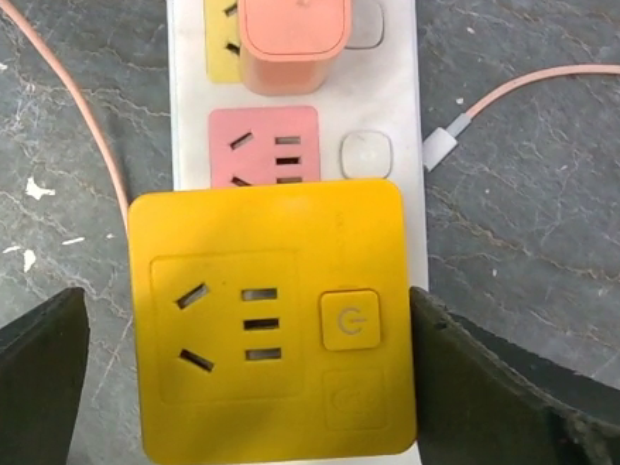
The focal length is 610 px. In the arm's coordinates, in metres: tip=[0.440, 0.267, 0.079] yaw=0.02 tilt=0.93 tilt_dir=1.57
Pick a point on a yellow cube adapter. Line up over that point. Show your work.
Yellow cube adapter: pixel (270, 281)
Where the gripper would land: (241, 299)
Offset right in the picture ≈ 0.005 m
Offset up in the picture ≈ 0.005 m
Picture right, in the arm's axes = (cos(yaw), sin(yaw)) = (cos(0.02), sin(0.02)) = (1.000, 0.020)
Picture up, in the arm's axes = (-sin(yaw), cos(yaw)) = (-0.020, 1.000)
Move = offset right × picture right + offset up × picture up = 0.005 × (1.000, 0.020) + 0.005 × (-0.020, 1.000) = (0.005, 0.005) m
Goal = tip + move = (0.440, 0.267) + (0.005, 0.005) = (0.445, 0.272) m
Length of the move = √(0.005² + 0.005²) = 0.007 m
Lined up already (within 0.02 m)? 0.007 < 0.02, so yes
